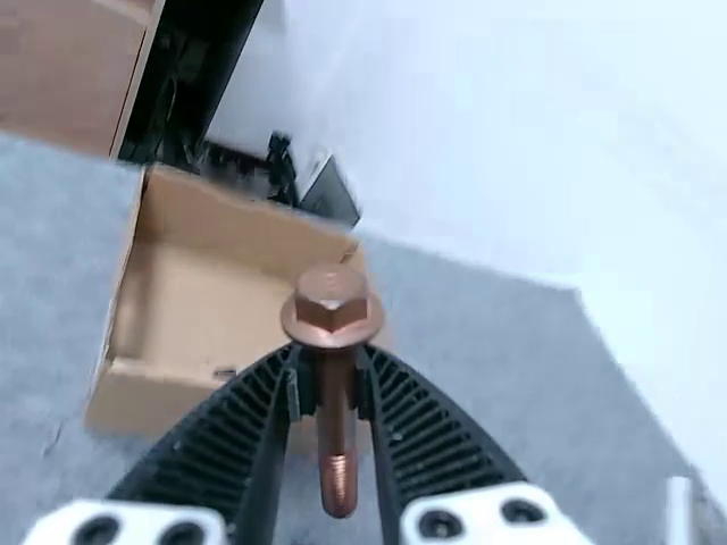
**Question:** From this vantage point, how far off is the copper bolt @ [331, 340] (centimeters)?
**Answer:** It's about 11.5 centimeters away.

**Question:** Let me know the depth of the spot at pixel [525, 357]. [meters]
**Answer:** Roughly 0.572 meters from the viewpoint.

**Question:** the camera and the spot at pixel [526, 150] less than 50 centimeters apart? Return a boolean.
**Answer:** false

